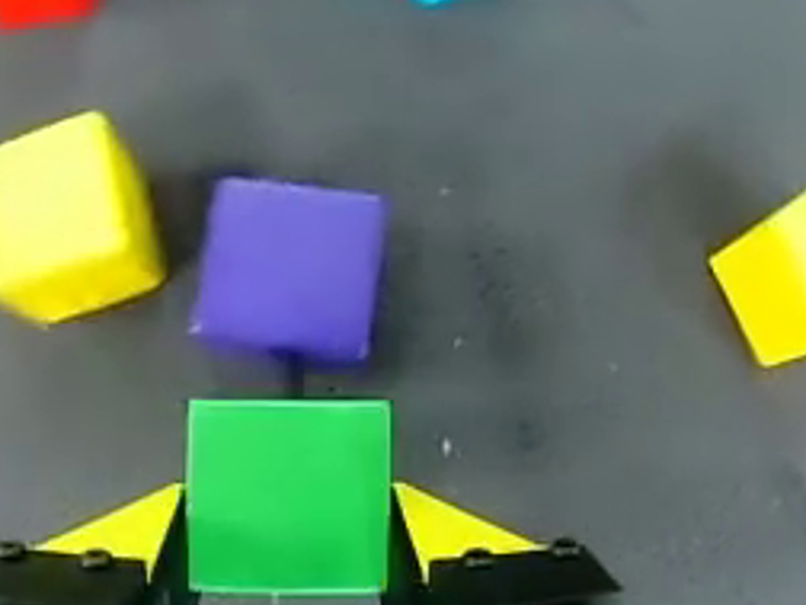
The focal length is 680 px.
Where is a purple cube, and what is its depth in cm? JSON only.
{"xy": [289, 264], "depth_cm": 11.5}
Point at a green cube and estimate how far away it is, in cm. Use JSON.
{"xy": [289, 484], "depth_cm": 9.4}
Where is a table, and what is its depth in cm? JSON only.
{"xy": [676, 529], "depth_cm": 12.7}
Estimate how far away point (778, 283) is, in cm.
11.9
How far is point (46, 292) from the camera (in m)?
0.126
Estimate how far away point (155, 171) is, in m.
0.155
